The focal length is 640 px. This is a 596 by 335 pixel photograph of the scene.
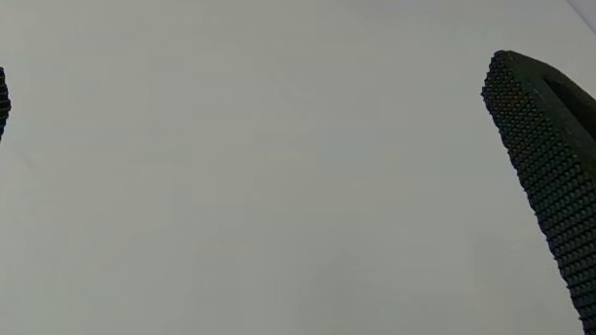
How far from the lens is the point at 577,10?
450mm

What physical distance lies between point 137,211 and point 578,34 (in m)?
0.310

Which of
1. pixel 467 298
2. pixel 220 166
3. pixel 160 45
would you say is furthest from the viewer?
pixel 160 45

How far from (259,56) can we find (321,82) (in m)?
0.040

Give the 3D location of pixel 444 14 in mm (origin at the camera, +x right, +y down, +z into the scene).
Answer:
(94, -101, 428)

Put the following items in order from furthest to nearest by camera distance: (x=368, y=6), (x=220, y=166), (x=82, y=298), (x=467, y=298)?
(x=368, y=6) → (x=220, y=166) → (x=467, y=298) → (x=82, y=298)

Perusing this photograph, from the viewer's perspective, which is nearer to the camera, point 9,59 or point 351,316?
point 351,316

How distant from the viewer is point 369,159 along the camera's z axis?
12.56 inches

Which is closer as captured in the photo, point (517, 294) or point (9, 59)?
point (517, 294)

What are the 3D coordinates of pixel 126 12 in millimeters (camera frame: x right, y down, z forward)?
(-109, -98, 384)

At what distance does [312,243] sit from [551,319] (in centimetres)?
9.5

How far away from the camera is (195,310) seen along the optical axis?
0.804 ft

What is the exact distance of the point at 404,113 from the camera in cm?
34.8

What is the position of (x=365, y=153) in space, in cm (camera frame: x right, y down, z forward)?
(3.2, -0.8, 32.1)

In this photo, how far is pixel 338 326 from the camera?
0.821 feet

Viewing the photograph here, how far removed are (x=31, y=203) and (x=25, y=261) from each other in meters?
0.031

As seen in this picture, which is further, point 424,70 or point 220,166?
point 424,70

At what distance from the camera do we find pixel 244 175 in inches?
11.78

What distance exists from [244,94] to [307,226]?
9.2cm

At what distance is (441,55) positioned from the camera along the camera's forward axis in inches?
15.46

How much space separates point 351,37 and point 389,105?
66 mm

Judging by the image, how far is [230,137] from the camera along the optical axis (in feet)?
1.034

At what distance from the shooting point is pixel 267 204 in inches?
11.36
